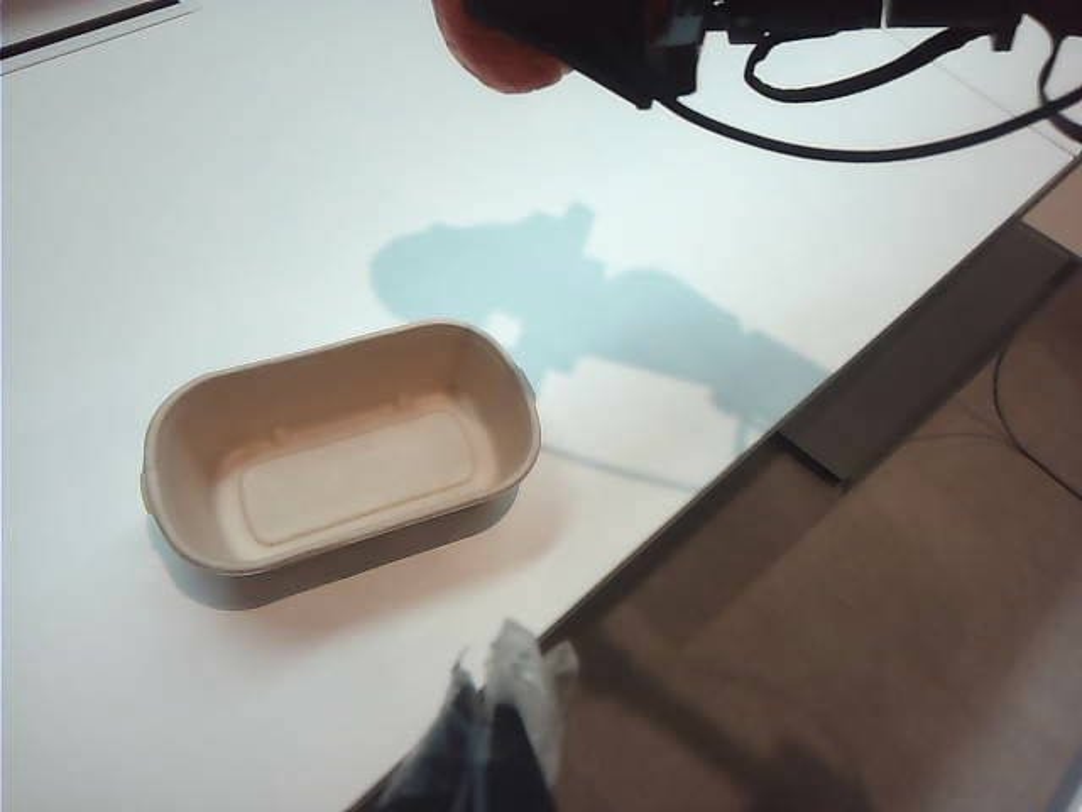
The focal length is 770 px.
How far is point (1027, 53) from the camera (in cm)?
75.4
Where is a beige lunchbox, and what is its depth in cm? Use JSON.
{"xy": [169, 432], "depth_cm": 38.2}
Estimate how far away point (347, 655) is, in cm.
38.0
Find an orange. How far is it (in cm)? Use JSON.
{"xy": [499, 49], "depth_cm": 32.1}
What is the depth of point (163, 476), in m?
0.369
